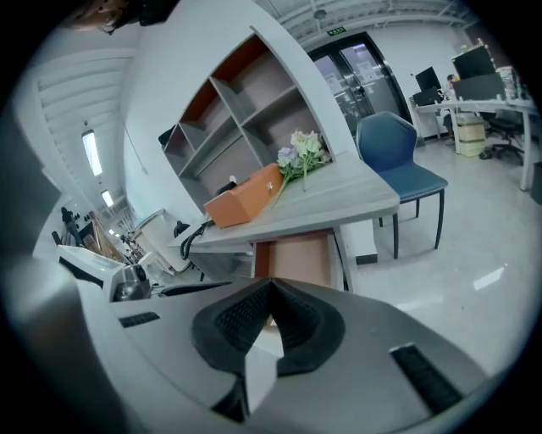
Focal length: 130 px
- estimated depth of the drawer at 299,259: 28.8 centimetres
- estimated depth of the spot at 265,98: 43.3 centimetres
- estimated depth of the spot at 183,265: 129.7 centimetres
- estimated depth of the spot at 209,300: 6.1 centimetres
